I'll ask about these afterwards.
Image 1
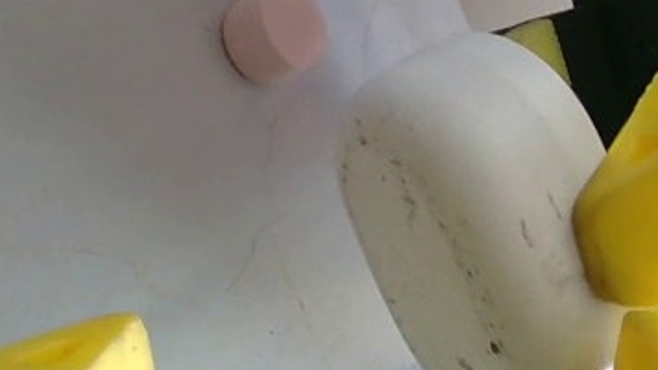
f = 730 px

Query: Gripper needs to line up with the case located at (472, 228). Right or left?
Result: right
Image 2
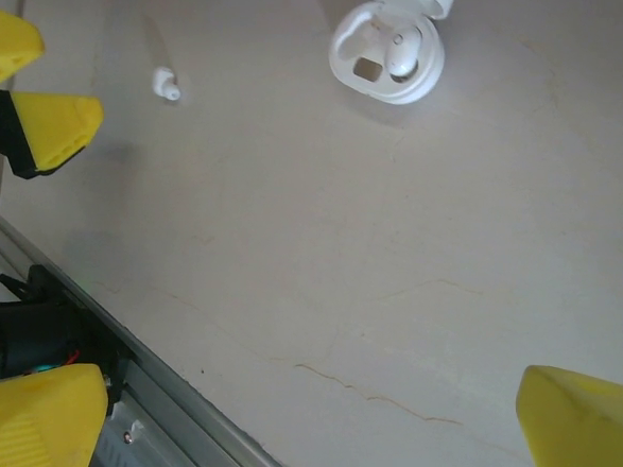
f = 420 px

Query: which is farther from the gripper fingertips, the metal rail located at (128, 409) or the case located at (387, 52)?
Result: metal rail
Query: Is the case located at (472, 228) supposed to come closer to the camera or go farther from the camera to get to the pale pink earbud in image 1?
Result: farther
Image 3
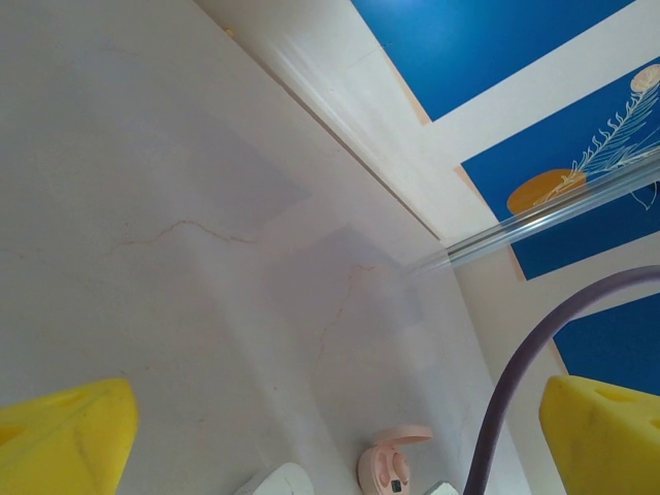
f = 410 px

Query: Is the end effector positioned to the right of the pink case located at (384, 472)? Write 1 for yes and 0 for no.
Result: 0
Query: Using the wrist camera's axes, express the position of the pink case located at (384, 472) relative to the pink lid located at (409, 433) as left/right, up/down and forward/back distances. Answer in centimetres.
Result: 1.9 to the left, 3.0 down, 0.0 back
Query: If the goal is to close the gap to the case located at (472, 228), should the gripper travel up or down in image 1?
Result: up
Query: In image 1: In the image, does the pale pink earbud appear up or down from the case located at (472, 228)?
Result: up
